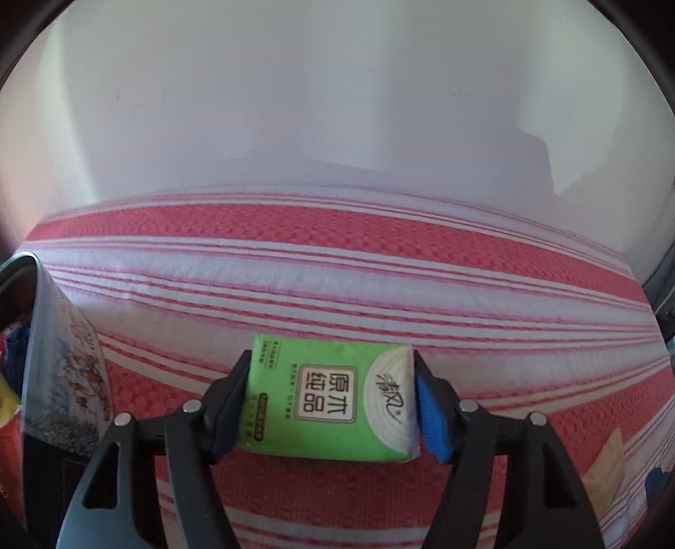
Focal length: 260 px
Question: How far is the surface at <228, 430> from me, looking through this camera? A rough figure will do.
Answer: 0.07 m

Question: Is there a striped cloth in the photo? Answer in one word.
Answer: Yes

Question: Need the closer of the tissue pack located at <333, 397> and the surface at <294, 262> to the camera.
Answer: The tissue pack located at <333, 397>

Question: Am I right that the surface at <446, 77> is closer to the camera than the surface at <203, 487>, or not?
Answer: No

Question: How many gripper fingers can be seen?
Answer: Two fingers

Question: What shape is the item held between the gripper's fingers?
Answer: Rectangular

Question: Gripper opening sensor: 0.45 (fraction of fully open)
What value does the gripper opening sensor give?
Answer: 0.45 of fully open

